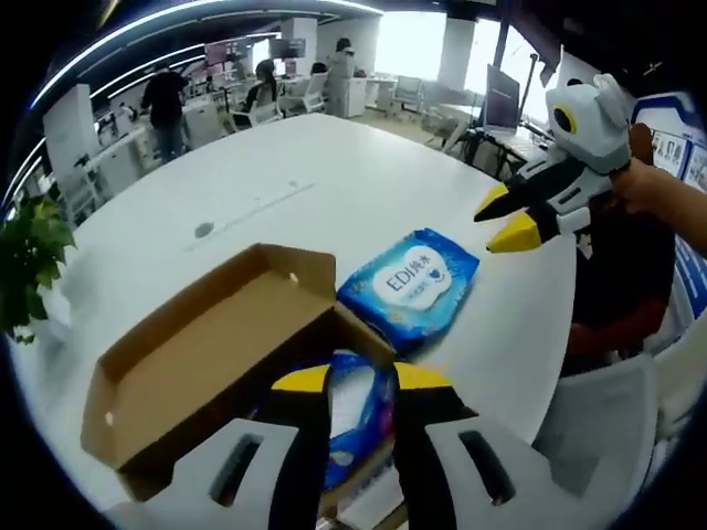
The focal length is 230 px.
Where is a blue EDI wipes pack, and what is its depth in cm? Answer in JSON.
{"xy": [405, 293], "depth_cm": 25.7}
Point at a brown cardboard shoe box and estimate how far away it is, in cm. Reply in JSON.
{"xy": [194, 367], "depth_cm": 15.4}
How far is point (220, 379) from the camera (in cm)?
13.5
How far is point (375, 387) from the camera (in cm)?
17.0
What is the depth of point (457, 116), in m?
1.761
